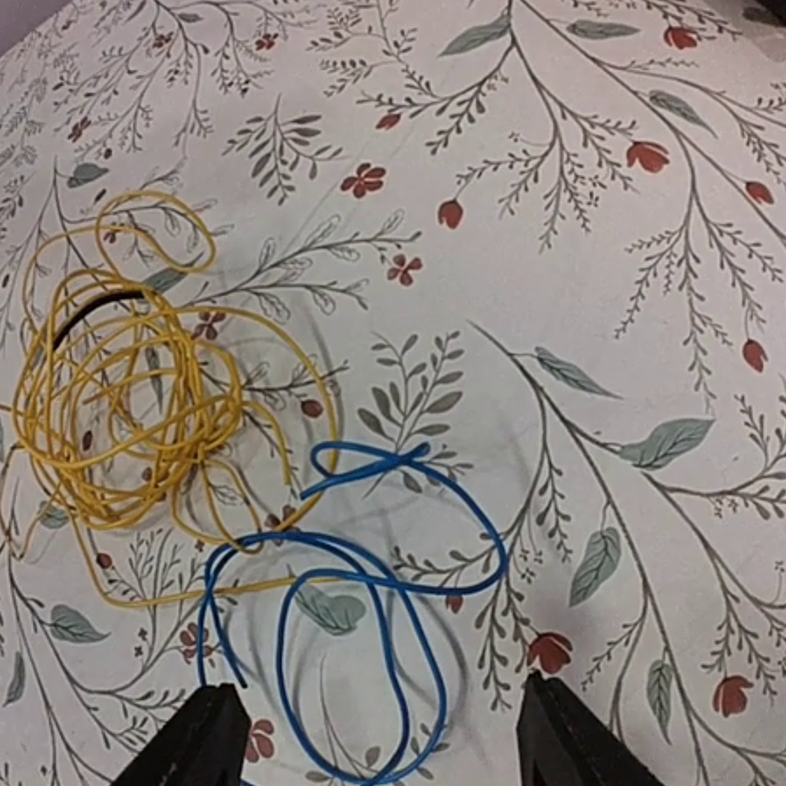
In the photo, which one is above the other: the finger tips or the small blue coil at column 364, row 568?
The small blue coil at column 364, row 568 appears above the finger tips in the photo.
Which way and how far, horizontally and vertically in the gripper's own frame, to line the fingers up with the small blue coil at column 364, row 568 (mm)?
It's 3 millimeters to the left and 28 millimeters down in the gripper's frame.
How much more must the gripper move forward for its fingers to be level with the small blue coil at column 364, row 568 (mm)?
Something like 72 millimeters.
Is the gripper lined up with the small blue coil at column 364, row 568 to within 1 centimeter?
no
